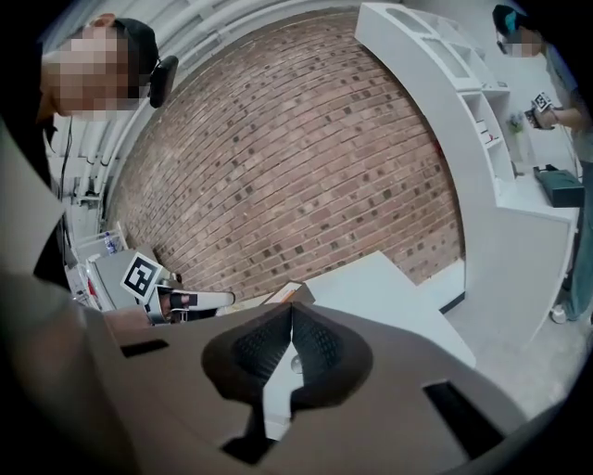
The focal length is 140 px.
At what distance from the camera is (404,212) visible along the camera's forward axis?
2.020 feet

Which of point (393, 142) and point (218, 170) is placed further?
point (218, 170)

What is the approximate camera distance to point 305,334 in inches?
3.42

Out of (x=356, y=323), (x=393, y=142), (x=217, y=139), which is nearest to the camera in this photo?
(x=356, y=323)

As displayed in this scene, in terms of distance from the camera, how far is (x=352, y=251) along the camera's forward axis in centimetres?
70.1

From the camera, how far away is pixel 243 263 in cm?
81.7

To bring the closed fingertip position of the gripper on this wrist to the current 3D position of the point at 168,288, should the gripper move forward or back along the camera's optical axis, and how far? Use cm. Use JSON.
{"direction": "forward", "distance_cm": 6.3}

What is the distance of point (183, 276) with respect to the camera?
945mm

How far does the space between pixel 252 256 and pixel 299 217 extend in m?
0.358

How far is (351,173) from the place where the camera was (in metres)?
0.619

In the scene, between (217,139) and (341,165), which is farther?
(217,139)

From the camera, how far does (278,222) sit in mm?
727

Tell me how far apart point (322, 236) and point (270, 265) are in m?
0.343

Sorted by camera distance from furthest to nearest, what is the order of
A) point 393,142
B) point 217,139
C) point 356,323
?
point 217,139
point 393,142
point 356,323

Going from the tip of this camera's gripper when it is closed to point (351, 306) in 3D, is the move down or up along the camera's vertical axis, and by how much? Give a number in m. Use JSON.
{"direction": "down", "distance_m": 0.188}

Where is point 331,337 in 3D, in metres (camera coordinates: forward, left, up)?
(0.065, -0.019, -0.056)

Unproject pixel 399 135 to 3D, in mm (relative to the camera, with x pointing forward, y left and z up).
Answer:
(531, -534, 502)

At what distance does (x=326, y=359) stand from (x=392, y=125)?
2.997ft

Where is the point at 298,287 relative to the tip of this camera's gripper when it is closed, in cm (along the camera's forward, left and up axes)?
(44.2, -2.2, -16.1)

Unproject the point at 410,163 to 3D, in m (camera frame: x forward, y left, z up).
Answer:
(0.555, -0.593, 0.361)

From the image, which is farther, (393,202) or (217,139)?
(217,139)

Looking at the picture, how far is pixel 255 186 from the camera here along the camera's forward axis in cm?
70.4

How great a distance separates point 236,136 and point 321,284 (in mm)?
897

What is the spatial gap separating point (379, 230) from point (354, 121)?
0.568 meters

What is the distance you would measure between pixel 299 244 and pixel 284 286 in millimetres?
230

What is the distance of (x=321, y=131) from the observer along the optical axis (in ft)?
1.949

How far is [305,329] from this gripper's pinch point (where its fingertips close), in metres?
0.028
